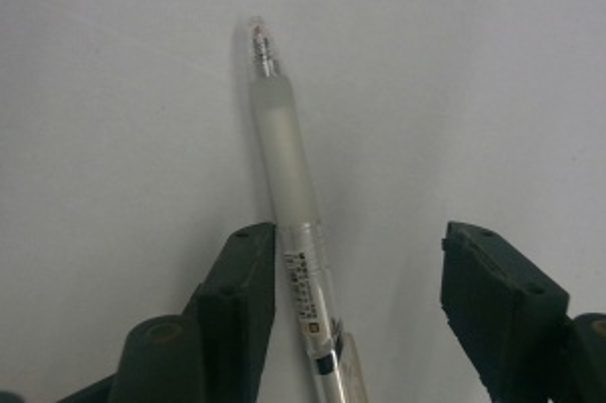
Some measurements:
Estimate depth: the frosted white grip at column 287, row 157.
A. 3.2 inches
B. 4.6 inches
B.
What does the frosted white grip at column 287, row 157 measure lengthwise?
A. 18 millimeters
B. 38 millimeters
B.
